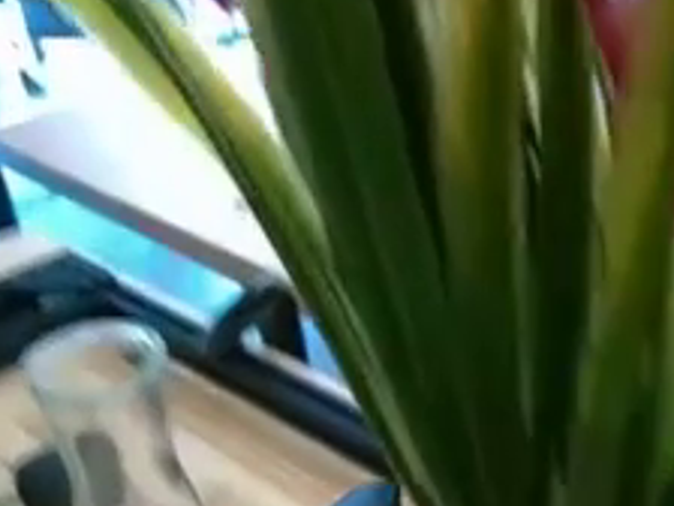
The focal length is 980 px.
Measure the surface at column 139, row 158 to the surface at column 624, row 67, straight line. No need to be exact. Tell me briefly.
The distance is about 89 cm.
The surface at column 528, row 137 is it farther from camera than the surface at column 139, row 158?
No.
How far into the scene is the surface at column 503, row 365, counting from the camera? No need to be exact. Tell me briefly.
I'd estimate 10 cm.
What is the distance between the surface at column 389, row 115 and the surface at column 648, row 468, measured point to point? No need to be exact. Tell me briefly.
Around 4 cm, point to point.
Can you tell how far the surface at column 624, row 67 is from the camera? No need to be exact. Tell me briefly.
Estimated at 9 cm.
